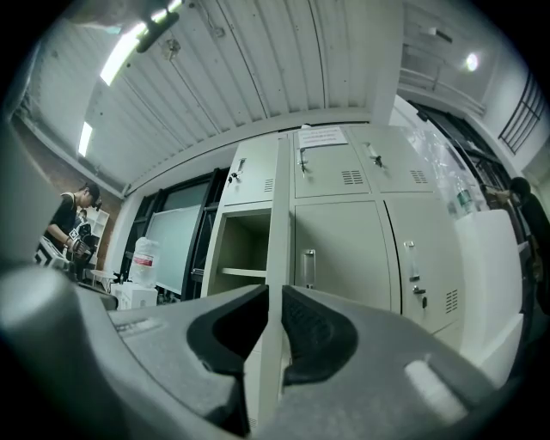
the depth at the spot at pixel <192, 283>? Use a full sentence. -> The distance between the lens and the spot at pixel <192, 283> is 50.1 in.
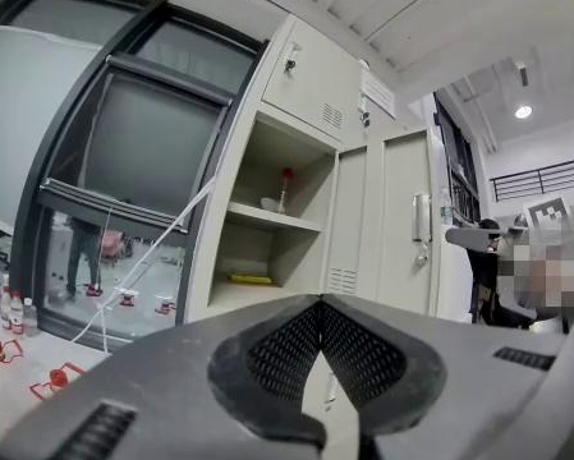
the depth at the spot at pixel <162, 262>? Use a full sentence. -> The distance between the lens and the spot at pixel <162, 262> is 52.4 in.
